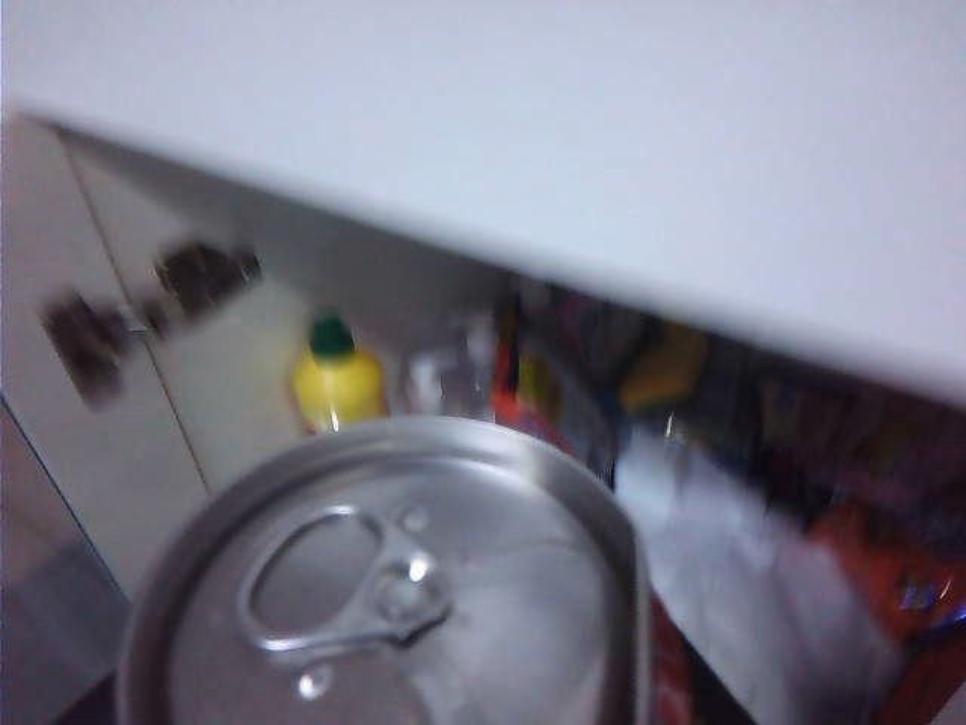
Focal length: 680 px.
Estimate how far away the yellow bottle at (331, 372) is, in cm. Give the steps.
Actual size ≈ 6.1 cm
Edges: (292, 385), (374, 358)
Size in pixels = sqrt((374 - 292)^2 + (385 - 358)^2) = 86 px
Depth = focal length * actual size / size in pixels = 680 * 6.1 / 86 = 48.2 cm
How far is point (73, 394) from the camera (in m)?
0.396
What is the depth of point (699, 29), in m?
0.125
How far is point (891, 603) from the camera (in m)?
0.558
